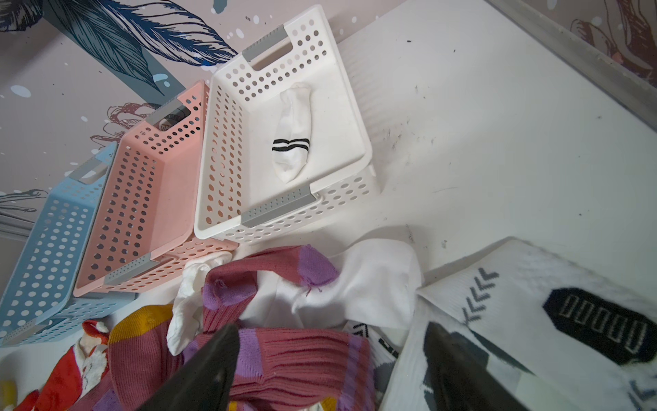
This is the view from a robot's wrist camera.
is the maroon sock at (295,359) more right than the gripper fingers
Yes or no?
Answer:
No.
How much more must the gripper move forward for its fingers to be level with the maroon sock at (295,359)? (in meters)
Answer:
Around 0.059 meters.
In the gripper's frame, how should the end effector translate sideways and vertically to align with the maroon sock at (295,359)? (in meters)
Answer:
0.031 meters to the left, then 0.113 meters down.
